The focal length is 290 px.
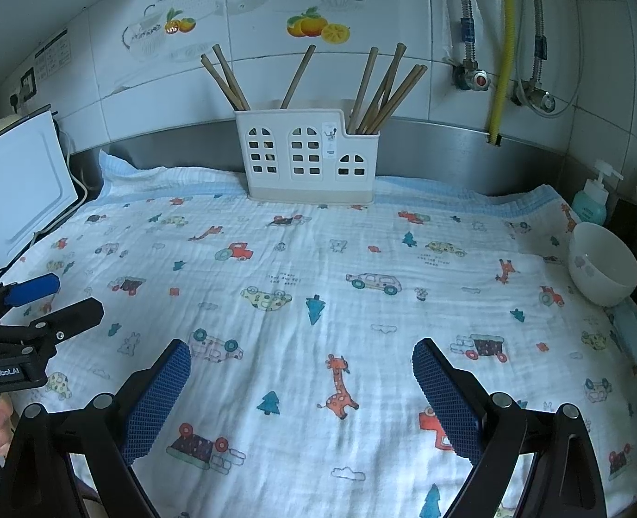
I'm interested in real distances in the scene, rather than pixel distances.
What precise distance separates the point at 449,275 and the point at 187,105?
0.51 metres

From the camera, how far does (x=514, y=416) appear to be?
0.176 feet

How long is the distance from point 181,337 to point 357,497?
0.644 feet

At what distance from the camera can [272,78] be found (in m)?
0.40

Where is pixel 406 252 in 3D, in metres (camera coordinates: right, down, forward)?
(0.102, -0.008, 0.320)

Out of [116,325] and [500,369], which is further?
[116,325]

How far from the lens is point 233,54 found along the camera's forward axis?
376 mm

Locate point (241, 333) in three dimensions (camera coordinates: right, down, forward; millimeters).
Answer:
(-67, 65, 236)

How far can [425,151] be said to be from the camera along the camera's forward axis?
43.2 cm

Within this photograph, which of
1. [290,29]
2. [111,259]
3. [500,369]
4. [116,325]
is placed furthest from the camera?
[290,29]

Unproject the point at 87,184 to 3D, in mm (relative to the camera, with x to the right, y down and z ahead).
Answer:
(-582, -195, 531)

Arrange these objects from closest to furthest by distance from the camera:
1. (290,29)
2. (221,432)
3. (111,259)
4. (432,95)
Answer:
(221,432)
(111,259)
(290,29)
(432,95)

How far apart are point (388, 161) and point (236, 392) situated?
413 mm

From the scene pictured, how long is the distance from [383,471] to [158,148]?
23.82 inches

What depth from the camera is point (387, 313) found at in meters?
0.25

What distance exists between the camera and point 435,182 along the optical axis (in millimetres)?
455

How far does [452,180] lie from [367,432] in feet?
1.43

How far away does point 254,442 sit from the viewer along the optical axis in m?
0.16

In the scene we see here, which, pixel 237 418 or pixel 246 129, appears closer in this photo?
pixel 237 418

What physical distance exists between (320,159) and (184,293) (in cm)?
24.1

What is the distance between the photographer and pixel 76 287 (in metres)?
0.28

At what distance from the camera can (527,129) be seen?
1.253ft

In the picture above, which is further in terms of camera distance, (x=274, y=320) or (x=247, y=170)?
(x=247, y=170)
